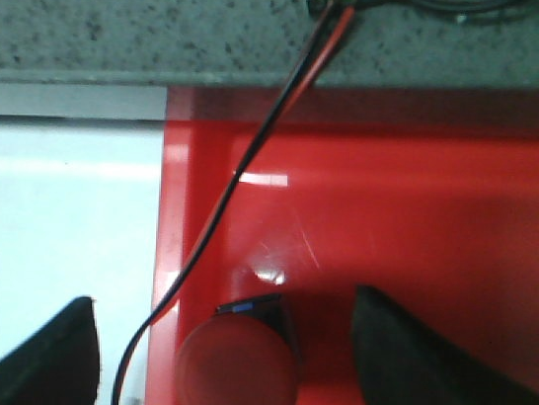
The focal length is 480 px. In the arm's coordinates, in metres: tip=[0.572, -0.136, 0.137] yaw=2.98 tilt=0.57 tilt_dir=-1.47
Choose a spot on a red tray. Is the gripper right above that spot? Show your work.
Red tray: pixel (425, 216)
Going straight down, the gripper lands at: (248, 320)
Error right in the image: about 0.070 m
Error up in the image: about 0.039 m
Image right, in the arm's axes = (cos(yaw), sin(yaw)) = (cos(2.98), sin(2.98)) = (-0.987, 0.161)
Image up, in the arm's axes = (-sin(yaw), cos(yaw)) = (-0.161, -0.987)
Move = error right * image right + error up * image up = 0.070 * (-0.987, 0.161) + 0.039 * (-0.161, -0.987) = (-0.075, -0.027) m
New position = tip + move = (0.572, -0.136) + (-0.075, -0.027) = (0.497, -0.163) m
Length of the move = sqrt((-0.075)^2 + (-0.027)^2) = 0.080 m
Lined up (within 0.02 m)? 0.080 >= 0.02, so no
